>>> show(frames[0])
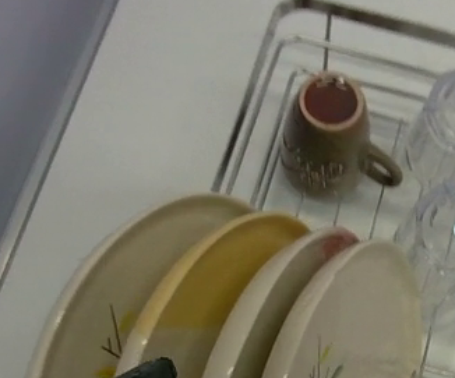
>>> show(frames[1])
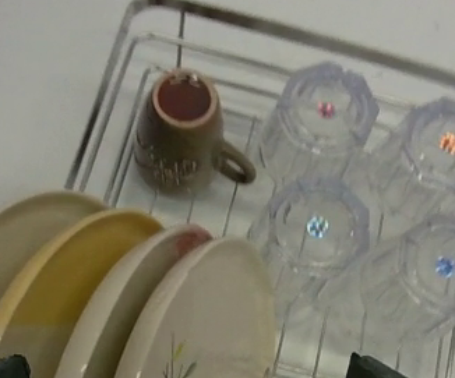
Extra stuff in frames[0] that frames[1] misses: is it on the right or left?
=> left
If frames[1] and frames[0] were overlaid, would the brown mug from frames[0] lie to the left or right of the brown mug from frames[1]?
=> right
